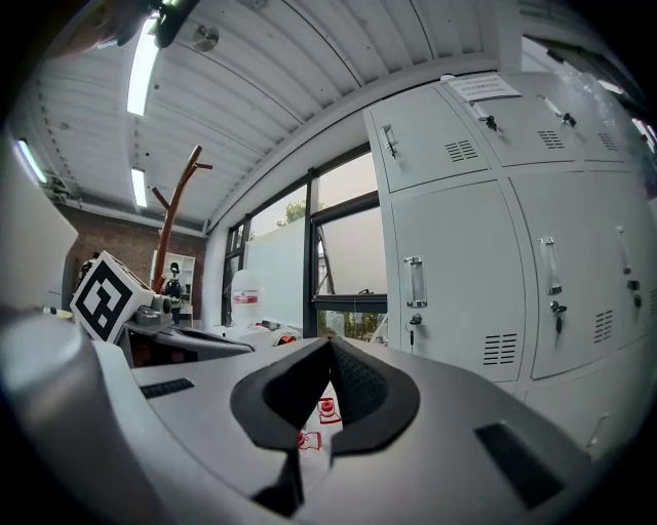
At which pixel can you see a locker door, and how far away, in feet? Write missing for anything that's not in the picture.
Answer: column 462, row 278, 0.8 feet
